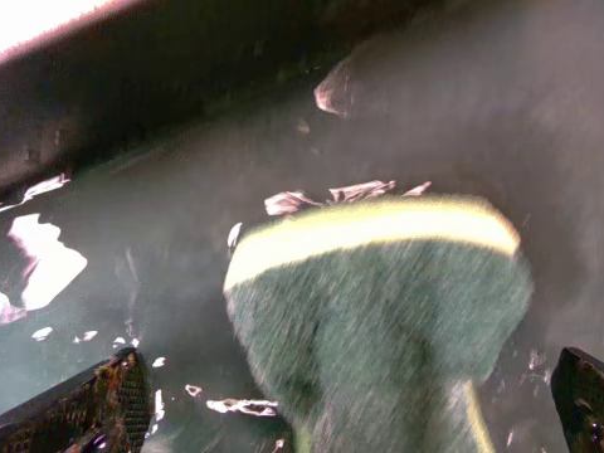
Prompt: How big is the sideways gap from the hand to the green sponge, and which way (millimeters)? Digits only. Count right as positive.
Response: +6

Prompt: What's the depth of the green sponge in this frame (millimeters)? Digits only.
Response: 83

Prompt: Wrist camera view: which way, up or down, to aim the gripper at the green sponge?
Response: up

